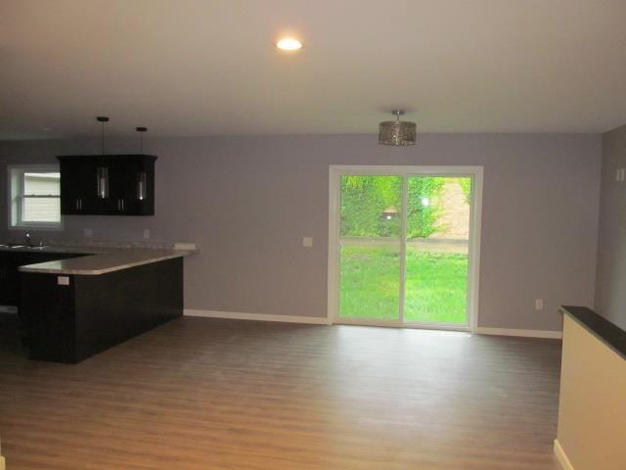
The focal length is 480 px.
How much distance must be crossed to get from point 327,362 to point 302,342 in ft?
2.29

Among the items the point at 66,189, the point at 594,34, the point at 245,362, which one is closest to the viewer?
the point at 594,34

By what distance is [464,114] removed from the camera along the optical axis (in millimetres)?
4289

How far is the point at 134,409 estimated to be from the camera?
3393 mm

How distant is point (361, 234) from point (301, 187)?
0.94 m

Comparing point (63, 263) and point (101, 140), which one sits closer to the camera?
point (63, 263)

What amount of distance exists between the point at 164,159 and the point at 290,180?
1.71m

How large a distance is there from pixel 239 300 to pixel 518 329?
339 centimetres

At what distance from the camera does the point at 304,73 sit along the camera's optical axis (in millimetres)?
3064

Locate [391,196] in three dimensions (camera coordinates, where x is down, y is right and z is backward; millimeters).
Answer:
(-471, 960, -5836)

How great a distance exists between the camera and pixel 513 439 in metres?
3.06

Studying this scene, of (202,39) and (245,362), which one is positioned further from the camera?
(245,362)

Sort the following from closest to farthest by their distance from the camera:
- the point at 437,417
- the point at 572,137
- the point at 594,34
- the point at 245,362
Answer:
1. the point at 594,34
2. the point at 437,417
3. the point at 245,362
4. the point at 572,137

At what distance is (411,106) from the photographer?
3984 mm

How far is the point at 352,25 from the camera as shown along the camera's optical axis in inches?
88.2

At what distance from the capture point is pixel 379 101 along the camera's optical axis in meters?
3.83

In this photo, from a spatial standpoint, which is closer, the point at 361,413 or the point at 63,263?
the point at 361,413

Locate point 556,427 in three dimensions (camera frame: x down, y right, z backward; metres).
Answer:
(1.29, 1.63, -3.21)

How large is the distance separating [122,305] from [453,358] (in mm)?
3384

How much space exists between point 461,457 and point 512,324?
3.08 meters

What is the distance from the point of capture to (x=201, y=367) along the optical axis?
14.0ft

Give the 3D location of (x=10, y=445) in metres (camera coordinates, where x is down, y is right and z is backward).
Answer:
(1.26, -1.82, -2.88)

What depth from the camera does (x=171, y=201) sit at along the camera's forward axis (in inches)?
245
